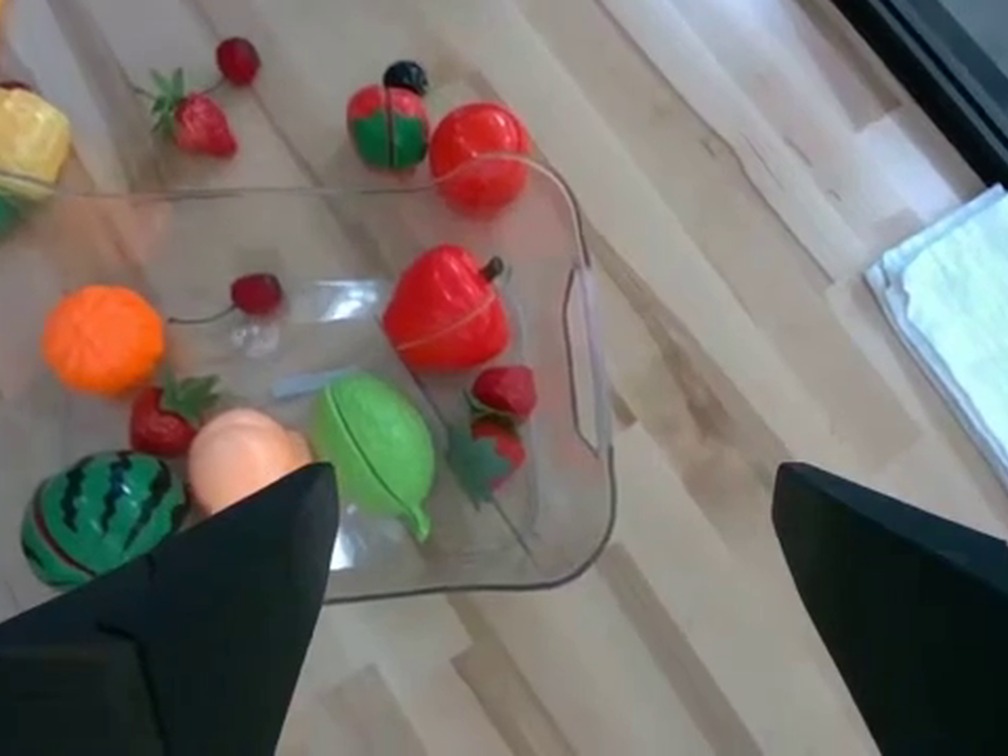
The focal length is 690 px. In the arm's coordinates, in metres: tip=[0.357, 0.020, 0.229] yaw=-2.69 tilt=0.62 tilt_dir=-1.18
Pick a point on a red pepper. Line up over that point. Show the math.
Red pepper: pixel (448, 309)
Spot straight below the gripper: (508, 536)
Error right in the picture ≈ -0.031 m
Error up in the picture ≈ 0.097 m
Picture right, in the arm's axes = (cos(yaw), sin(yaw)) = (cos(-2.69), sin(-2.69)) = (-0.900, -0.436)
Picture up, in the arm's axes = (-sin(yaw), cos(yaw)) = (0.436, -0.900)
Move = error right × picture right + error up × picture up = -0.031 × (-0.900, -0.436) + 0.097 × (0.436, -0.900) = (0.070, -0.074) m
Target = tip + move = (0.357, 0.020) + (0.070, -0.074) = (0.427, -0.054) m
Length of the move = √(0.070² + (-0.074)²) = 0.102 m
Lined up already (within 0.02 m)? 0.102 ≥ 0.02, so no
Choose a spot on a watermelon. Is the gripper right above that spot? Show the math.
Watermelon: pixel (99, 517)
Spot straight below the gripper: (508, 536)
Error right in the picture ≈ -0.163 m
Error up in the picture ≈ 0.003 m
Picture right, in the arm's axes = (cos(yaw), sin(yaw)) = (cos(-2.69), sin(-2.69)) = (-0.900, -0.436)
Picture up, in the arm's axes = (-sin(yaw), cos(yaw)) = (0.436, -0.900)
Move = error right × picture right + error up × picture up = -0.163 × (-0.900, -0.436) + 0.003 × (0.436, -0.900) = (0.148, 0.068) m
Target = tip + move = (0.357, 0.020) + (0.148, 0.068) = (0.505, 0.088) m
Length of the move = √(0.148² + 0.068²) = 0.163 m
Lined up (within 0.02 m)? 0.163 ≥ 0.02, so no
